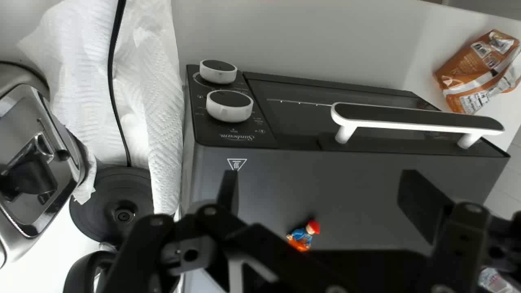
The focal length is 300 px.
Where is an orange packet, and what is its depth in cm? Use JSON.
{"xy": [476, 73], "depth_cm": 49.2}
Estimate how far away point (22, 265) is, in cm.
45.3
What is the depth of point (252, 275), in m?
0.100
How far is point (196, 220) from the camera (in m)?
0.112
